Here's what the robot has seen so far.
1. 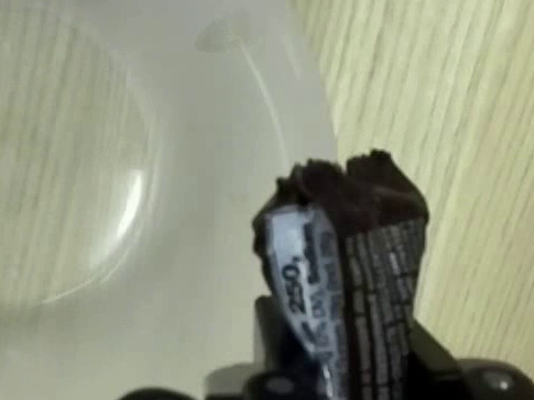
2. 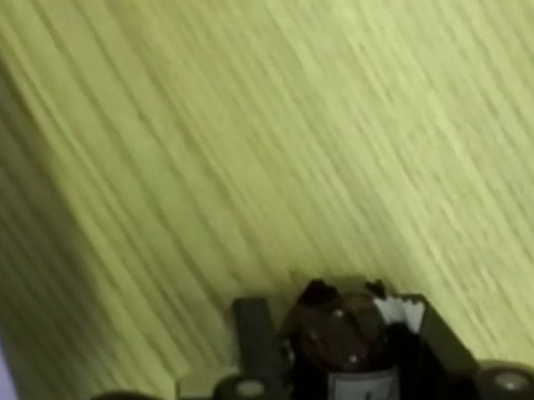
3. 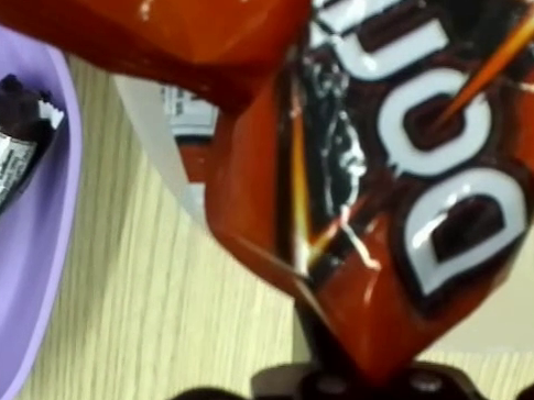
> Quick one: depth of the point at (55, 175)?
Roughly 26.2 centimetres.
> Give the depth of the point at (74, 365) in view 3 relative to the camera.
Roughly 29.9 centimetres.
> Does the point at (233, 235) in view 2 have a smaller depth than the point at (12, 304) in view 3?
Yes.
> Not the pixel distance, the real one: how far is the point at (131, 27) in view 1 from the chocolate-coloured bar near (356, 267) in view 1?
Roughly 15.7 centimetres.
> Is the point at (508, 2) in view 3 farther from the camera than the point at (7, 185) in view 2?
No.
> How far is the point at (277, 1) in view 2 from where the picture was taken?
Roughly 16.5 centimetres.
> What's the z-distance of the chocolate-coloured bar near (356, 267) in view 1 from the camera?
Roughly 14.2 centimetres.
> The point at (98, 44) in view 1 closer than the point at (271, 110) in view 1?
No.
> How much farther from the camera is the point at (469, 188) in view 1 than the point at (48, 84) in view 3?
4.1 centimetres.
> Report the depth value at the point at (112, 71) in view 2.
Roughly 16.1 centimetres.
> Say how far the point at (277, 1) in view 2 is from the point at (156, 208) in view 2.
Roughly 4.8 centimetres.
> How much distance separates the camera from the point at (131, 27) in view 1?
Roughly 26.9 centimetres.
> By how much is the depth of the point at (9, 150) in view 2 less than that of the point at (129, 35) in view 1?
11.1 centimetres.
